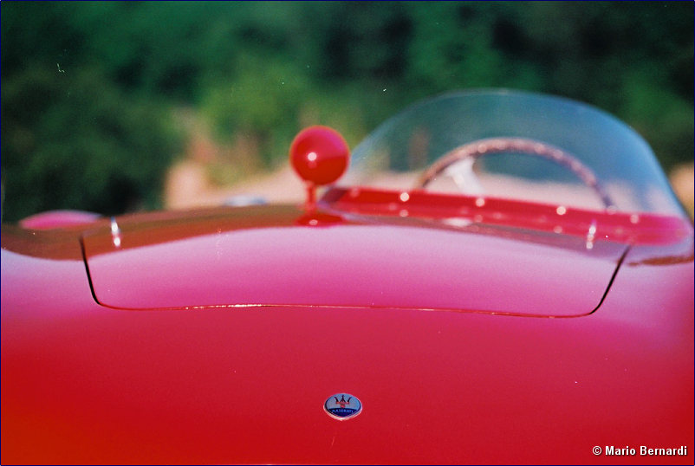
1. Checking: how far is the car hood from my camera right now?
6.0 ft
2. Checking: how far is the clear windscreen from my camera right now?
8.8 ft
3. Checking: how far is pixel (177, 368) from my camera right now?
5.2 ft
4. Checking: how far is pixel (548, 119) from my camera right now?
8.8 ft
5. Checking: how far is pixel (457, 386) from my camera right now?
5.2 ft
